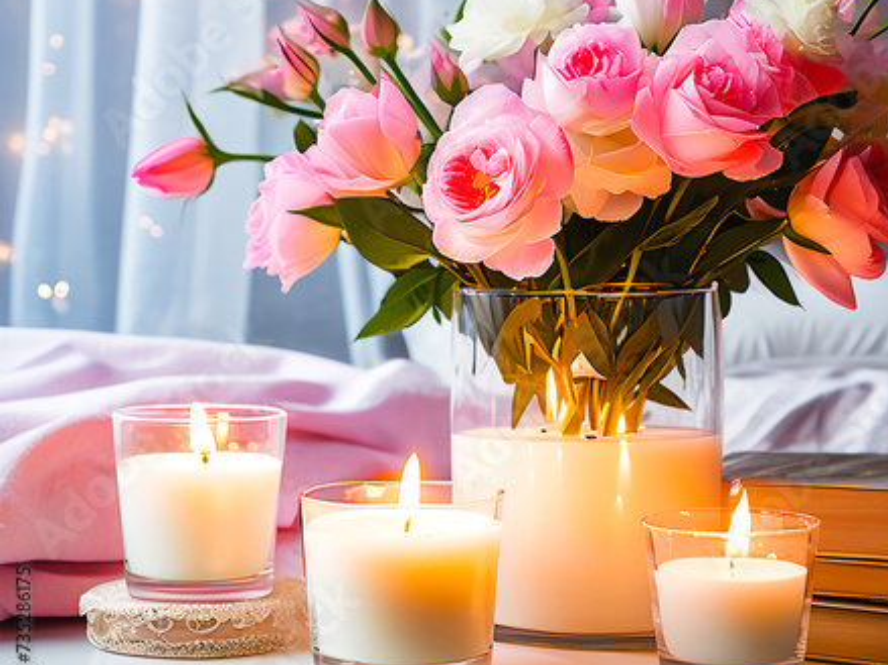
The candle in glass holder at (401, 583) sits 76.9 centimeters from the camera.
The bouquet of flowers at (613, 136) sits 81.2 centimeters from the camera.
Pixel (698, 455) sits 86.0 centimeters from the camera.
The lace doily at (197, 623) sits 83.0 centimeters from the camera.
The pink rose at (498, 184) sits 78.2 centimeters from the camera.
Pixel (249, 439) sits 86.4 centimeters from the camera.
